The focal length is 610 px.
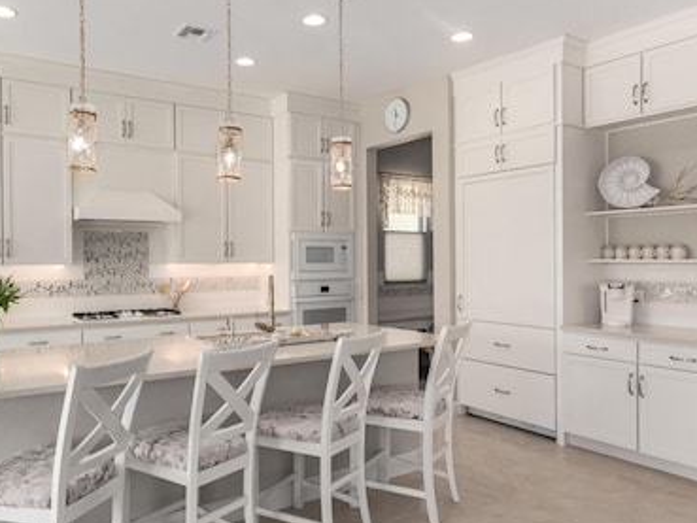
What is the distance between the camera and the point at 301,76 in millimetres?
5017

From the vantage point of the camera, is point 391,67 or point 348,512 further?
point 391,67

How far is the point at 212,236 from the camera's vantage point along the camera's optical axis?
5.33 meters

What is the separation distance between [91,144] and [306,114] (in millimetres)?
3279

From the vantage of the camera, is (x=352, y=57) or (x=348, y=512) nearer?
(x=348, y=512)

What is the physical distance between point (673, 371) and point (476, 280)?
5.04 ft

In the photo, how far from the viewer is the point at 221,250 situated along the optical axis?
5.37 metres

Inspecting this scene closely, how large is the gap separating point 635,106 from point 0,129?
174 inches

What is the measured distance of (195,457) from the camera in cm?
227

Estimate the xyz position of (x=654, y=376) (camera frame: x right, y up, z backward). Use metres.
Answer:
(1.82, -0.69, -3.90)

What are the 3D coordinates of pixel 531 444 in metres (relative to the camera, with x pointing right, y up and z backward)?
(1.24, -1.26, -4.41)

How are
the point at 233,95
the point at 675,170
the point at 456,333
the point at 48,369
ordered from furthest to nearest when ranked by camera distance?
the point at 233,95, the point at 675,170, the point at 456,333, the point at 48,369

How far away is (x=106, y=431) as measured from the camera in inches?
83.9

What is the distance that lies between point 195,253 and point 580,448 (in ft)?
10.8

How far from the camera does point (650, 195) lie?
4.31 metres

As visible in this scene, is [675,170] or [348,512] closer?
[348,512]

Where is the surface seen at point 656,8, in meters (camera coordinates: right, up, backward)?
(1.84, 1.53, -3.83)

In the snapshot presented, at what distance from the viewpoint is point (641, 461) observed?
159 inches

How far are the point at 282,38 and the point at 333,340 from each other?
212 cm

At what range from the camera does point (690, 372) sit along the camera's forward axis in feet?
12.3

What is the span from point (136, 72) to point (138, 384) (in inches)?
133

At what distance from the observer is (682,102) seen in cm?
399

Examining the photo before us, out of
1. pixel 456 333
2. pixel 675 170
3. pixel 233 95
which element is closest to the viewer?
pixel 456 333
